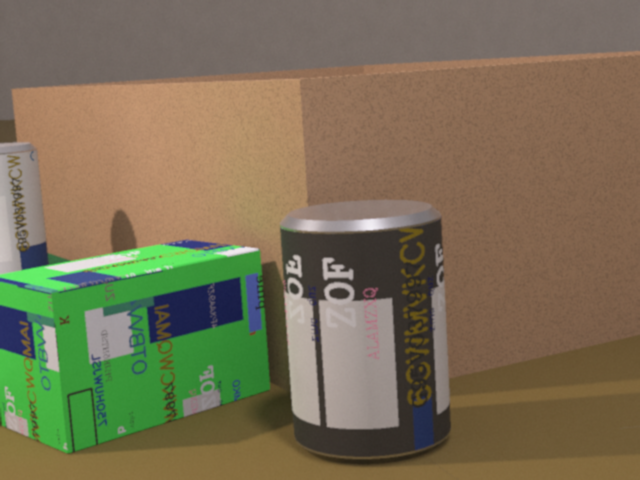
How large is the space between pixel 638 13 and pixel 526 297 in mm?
3050

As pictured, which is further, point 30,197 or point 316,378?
point 30,197

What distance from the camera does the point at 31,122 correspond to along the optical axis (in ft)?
3.367

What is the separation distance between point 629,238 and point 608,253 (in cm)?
1.8

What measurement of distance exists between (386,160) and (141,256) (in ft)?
0.466

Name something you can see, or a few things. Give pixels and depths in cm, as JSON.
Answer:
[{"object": "box", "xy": [130, 341], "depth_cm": 55.2}]

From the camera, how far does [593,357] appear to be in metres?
0.642

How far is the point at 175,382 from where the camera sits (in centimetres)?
57.3

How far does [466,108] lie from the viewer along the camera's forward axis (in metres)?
0.604

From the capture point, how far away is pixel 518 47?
145.61 inches

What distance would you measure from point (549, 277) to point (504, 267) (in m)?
0.034

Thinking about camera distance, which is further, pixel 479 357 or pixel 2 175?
pixel 2 175

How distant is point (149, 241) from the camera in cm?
78.3

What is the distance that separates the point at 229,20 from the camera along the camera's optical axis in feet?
14.169

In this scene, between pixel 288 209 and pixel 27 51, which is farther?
pixel 27 51

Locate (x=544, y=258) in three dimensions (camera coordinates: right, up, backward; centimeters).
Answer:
(13.0, -1.1, -64.2)

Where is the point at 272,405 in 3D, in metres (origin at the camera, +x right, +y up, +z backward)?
(-0.025, -0.088, -0.590)

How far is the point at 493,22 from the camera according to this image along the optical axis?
373.1 cm
